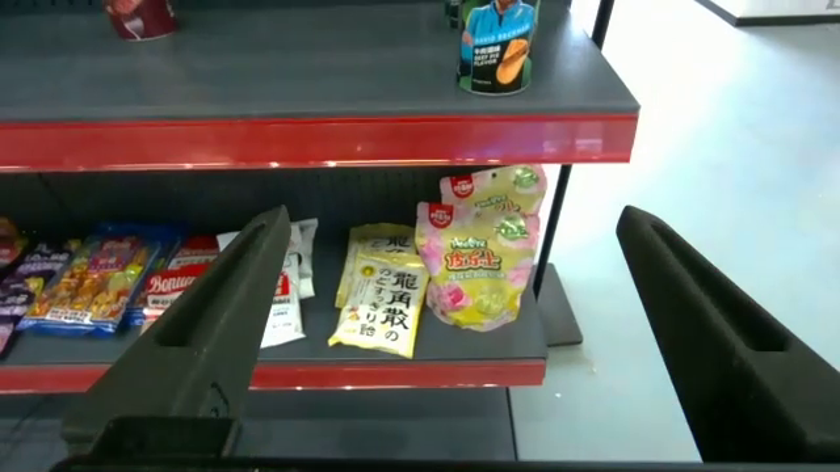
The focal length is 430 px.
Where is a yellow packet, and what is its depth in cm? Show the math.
Position in the image: (389, 279)
Edge pixels: (350, 295), (420, 310)
Size in pixels = sqrt((420 - 350)**2 + (310 - 295)**2) = 72 px
Real size ~ 11.9 cm
Distance from the camera = focal length * real size / size in pixels = 430 * 11.9 / 72 = 71.1 cm
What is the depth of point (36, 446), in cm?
97.6
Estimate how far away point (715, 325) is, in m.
0.083
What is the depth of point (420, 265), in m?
0.773
